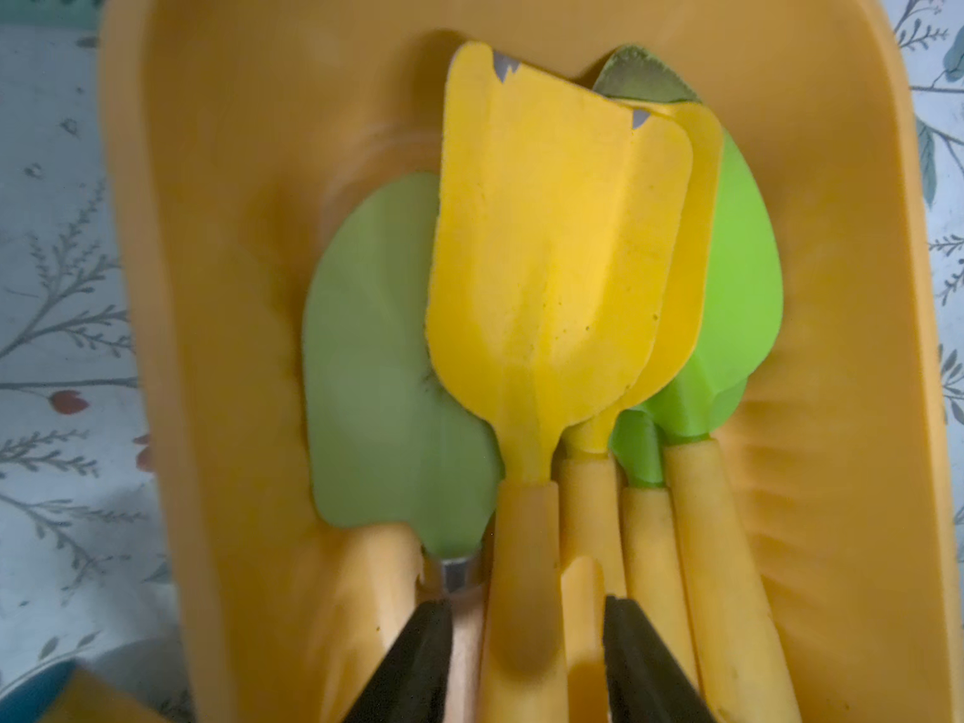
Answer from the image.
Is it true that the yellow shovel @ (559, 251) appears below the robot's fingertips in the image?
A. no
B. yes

A.

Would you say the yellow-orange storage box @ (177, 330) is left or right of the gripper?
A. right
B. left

B.

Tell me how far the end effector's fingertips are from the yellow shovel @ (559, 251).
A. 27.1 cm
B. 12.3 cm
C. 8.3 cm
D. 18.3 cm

C.

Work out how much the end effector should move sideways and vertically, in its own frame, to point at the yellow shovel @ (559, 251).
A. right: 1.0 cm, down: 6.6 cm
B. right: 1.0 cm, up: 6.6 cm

B.

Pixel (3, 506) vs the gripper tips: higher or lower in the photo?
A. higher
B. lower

A.

